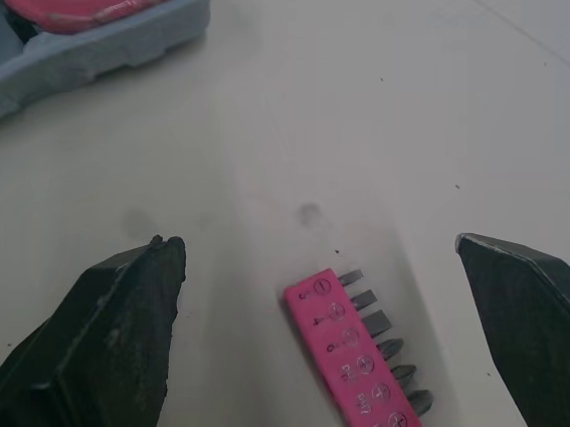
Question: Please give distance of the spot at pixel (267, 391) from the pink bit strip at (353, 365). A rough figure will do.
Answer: roughly 2 cm

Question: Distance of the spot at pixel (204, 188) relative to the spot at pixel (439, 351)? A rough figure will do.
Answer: roughly 8 cm

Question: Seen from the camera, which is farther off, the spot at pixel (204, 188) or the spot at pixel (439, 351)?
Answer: the spot at pixel (204, 188)

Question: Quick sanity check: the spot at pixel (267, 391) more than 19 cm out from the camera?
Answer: no

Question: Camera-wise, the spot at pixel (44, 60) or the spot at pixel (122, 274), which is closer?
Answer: the spot at pixel (122, 274)

